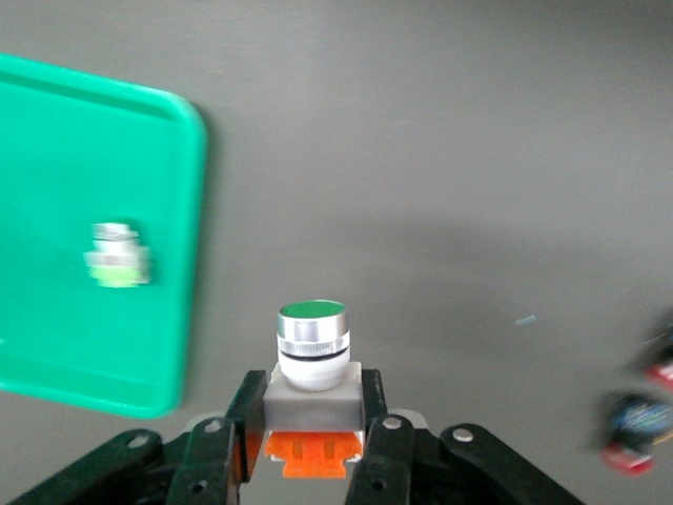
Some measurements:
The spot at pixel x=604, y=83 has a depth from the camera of 33.7 cm.
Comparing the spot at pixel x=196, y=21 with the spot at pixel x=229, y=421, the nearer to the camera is the spot at pixel x=229, y=421.
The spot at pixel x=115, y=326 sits 43.2 cm from the camera.
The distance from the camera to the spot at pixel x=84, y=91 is 34.5 cm.
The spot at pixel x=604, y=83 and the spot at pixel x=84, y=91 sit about 43.9 cm from each other.
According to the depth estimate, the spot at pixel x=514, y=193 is 36.8 cm from the camera.
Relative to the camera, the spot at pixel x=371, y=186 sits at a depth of 37.4 cm.
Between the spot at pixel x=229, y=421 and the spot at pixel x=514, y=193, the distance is 33.0 cm.
